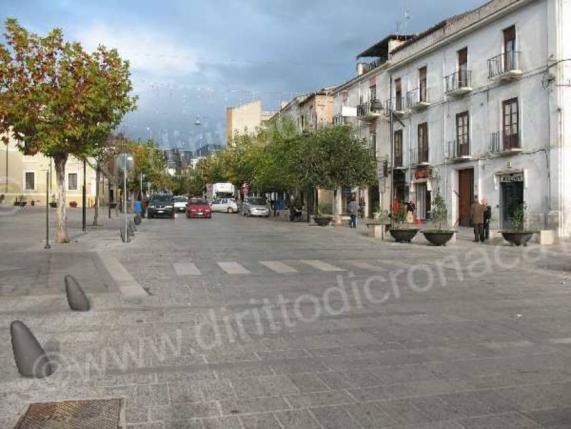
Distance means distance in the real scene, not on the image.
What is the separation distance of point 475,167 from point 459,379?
1035 inches

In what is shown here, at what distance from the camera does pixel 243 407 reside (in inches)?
169

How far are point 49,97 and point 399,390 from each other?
49.8 ft

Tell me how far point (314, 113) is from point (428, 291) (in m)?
46.5

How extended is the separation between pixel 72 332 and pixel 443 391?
4.34m

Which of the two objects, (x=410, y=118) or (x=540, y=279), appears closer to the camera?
(x=540, y=279)

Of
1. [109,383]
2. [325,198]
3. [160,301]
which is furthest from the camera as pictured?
[325,198]

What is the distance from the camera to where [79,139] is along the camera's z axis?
1822cm

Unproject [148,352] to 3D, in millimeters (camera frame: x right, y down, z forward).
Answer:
(-1393, 1403, 5871)

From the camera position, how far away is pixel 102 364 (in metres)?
5.41

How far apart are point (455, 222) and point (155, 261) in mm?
21146

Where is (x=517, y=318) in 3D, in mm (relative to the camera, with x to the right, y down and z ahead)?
(3138, 1397, 7773)

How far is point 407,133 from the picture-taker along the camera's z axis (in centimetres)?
3681

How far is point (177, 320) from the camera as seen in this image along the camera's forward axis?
24.3 feet

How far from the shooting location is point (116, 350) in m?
5.95

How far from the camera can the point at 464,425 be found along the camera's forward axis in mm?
3943

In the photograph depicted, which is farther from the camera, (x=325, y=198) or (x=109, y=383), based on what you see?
(x=325, y=198)

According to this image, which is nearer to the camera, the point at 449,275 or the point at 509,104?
the point at 449,275

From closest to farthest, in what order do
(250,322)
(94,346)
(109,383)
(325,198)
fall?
1. (109,383)
2. (94,346)
3. (250,322)
4. (325,198)

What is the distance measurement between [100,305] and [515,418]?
623cm

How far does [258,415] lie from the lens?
4.15 m

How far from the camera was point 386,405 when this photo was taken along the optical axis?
4.35 metres

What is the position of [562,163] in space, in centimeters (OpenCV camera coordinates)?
(1150, -210, 2388)
